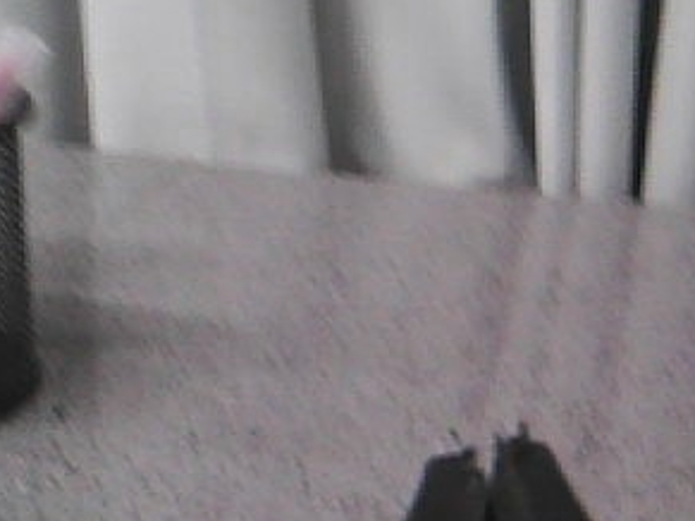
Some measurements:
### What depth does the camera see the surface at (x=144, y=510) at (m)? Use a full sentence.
From the viewpoint of this photo, the surface at (x=144, y=510) is 0.337 meters away.

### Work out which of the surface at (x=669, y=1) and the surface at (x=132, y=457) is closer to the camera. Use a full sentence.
When the surface at (x=669, y=1) and the surface at (x=132, y=457) are compared by distance to the camera, the closer is the surface at (x=132, y=457).

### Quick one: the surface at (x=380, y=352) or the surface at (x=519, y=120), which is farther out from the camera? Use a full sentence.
Comparing the surface at (x=380, y=352) and the surface at (x=519, y=120), the more distant object is the surface at (x=519, y=120).

